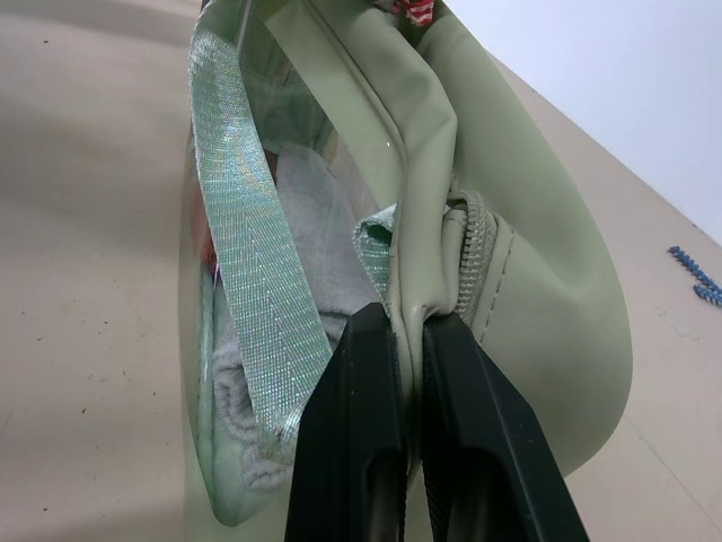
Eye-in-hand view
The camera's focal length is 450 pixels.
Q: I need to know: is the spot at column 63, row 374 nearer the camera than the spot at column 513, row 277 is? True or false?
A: false
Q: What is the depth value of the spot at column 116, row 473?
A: ~158 millimeters
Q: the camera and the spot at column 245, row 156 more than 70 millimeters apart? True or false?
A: true
